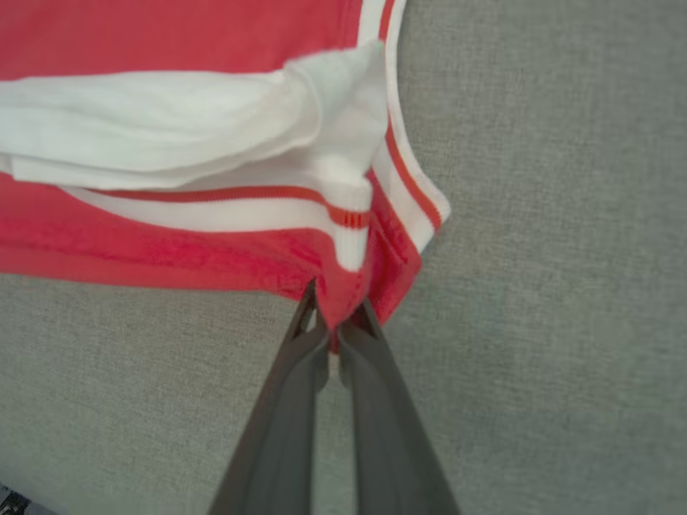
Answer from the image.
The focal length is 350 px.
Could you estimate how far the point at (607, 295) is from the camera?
around 13.7 cm
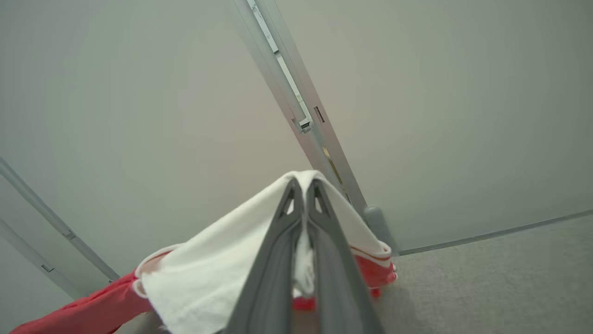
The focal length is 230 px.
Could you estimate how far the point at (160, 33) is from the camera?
around 45.1 cm
